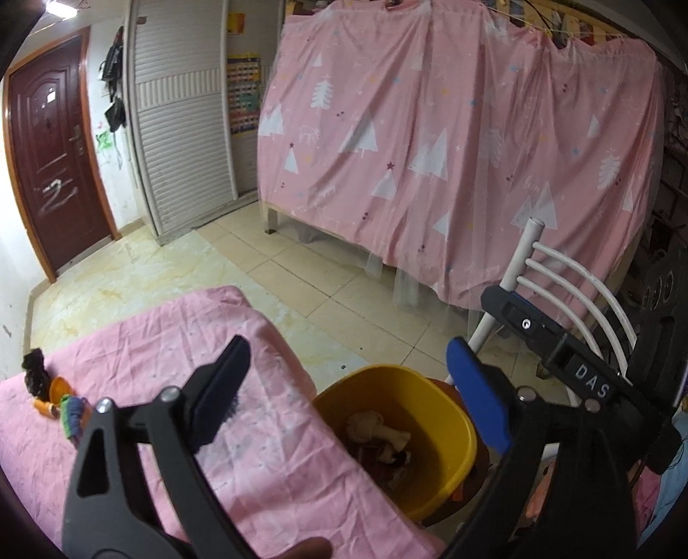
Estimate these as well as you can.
camera-to-shuttered wardrobe at pixel <180, 128> minus camera-to-pink curtain at pixel <452, 142>?
Answer: 0.47 metres
camera-to-spot at <152, 155> minus camera-to-yellow bin at pixel <434, 434>?
Answer: 0.93 metres
camera-to-spot at <340, 311> minus camera-to-pink-covered table at pixel <180, 344>?
Answer: 1.06 metres
camera-to-spot at <316, 292> minus camera-to-spot at <407, 444>?
Answer: 1.00 metres
